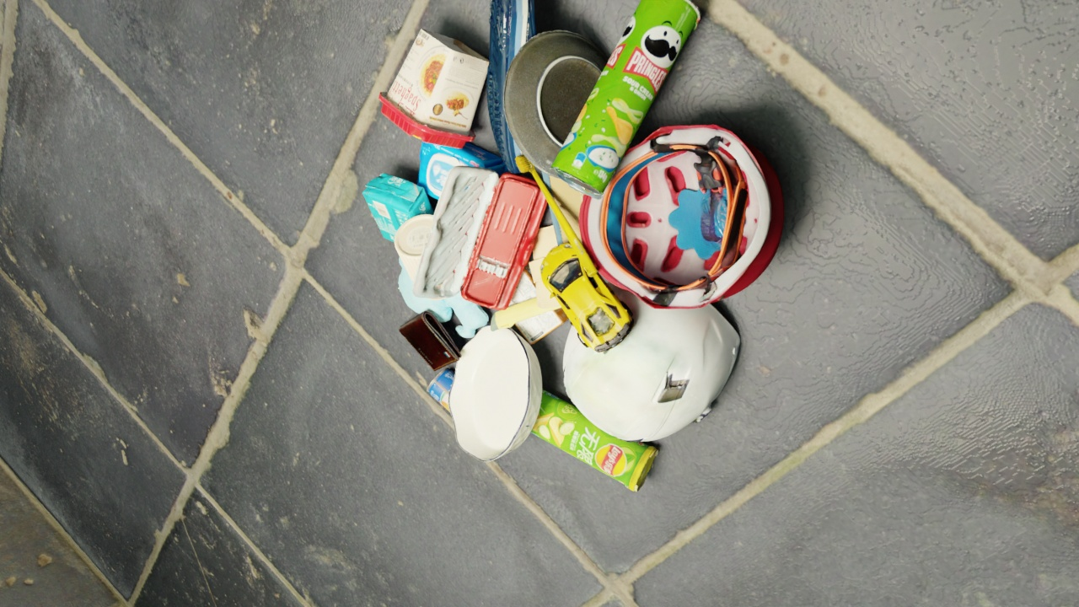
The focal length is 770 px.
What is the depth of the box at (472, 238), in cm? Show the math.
Endpoints: (512, 174), (474, 303)
Actual size ~ 18.7 cm
Apparent size = sqrt((512 - 474)**2 + (303 - 174)**2) = 134 px
Depth = focal length * actual size / apparent size = 770 * 18.7 / 134 = 107.5 cm
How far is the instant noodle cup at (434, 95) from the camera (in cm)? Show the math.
Endpoints: (467, 45), (411, 136)
Actual size ~ 14.3 cm
Apparent size = sqrt((467 - 411)**2 + (136 - 45)**2) = 107 px
Depth = focal length * actual size / apparent size = 770 * 14.3 / 107 = 102.9 cm
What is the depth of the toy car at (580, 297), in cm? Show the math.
Endpoints: (550, 250), (618, 343)
Actual size ~ 14.3 cm
Apparent size = sqrt((618 - 550)**2 + (343 - 250)**2) = 115 px
Depth = focal length * actual size / apparent size = 770 * 14.3 / 115 = 95.7 cm
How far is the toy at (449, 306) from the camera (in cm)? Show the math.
Endpoints: (398, 276), (485, 326)
Actual size ~ 15.9 cm
Apparent size = sqrt((485 - 398)**2 + (326 - 276)**2) = 100 px
Depth = focal length * actual size / apparent size = 770 * 15.9 / 100 = 122.4 cm
